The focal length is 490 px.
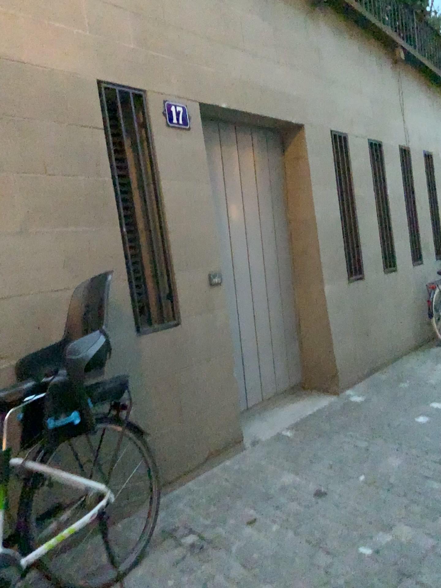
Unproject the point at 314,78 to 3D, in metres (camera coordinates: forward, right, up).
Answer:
(4.46, 0.87, 1.92)

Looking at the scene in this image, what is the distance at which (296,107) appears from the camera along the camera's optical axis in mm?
4176

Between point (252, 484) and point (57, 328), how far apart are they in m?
1.43

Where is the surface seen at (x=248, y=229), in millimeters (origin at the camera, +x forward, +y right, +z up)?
(4000, 234, 474)

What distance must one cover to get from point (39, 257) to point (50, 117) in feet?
2.34

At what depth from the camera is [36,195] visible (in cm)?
235

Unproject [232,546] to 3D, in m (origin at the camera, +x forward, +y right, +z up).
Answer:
(2.25, 0.06, -1.20)

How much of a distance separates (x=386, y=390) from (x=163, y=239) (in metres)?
2.56

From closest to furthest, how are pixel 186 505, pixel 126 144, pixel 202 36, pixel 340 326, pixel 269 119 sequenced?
pixel 186 505, pixel 126 144, pixel 202 36, pixel 269 119, pixel 340 326

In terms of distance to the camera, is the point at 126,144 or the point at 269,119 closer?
the point at 126,144

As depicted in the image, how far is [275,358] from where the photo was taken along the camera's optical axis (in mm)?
4262

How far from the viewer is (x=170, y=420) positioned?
2.88 meters

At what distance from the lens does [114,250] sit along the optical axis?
268cm

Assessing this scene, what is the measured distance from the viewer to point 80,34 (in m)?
2.60

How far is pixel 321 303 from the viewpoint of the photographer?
4266 mm

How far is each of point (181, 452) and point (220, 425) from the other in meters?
0.37

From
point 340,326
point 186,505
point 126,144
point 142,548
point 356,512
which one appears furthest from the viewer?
point 340,326

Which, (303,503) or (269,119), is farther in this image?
(269,119)

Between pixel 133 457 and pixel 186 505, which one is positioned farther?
pixel 186 505

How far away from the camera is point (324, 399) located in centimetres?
423

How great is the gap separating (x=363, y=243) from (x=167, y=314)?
2.70 meters

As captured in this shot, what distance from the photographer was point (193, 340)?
10.1 feet

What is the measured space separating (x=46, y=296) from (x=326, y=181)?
296 centimetres
